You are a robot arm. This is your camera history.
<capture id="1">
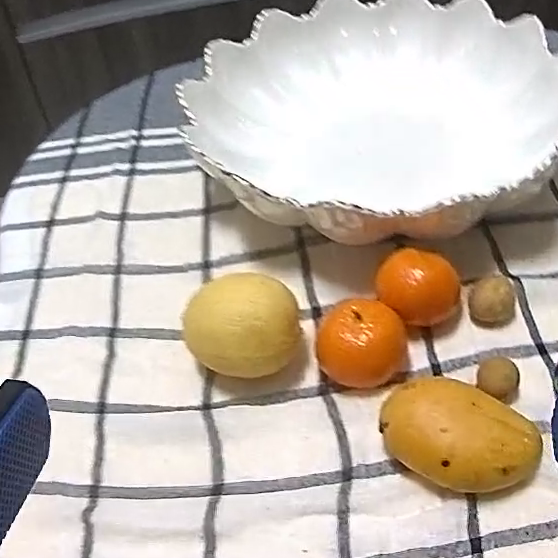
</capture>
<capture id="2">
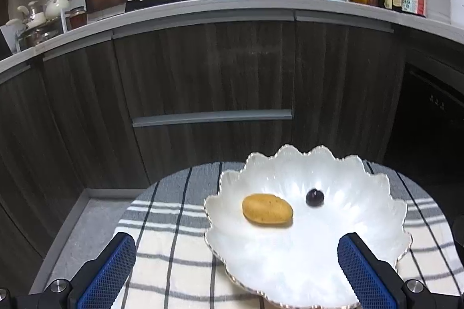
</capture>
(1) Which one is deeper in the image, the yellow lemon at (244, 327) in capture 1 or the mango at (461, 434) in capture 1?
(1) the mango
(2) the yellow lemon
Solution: (2) the yellow lemon
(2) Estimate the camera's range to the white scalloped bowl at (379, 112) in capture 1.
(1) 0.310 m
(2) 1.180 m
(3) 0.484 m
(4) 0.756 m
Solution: (3) 0.484 m
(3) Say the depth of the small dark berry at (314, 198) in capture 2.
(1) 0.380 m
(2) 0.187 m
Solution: (1) 0.380 m
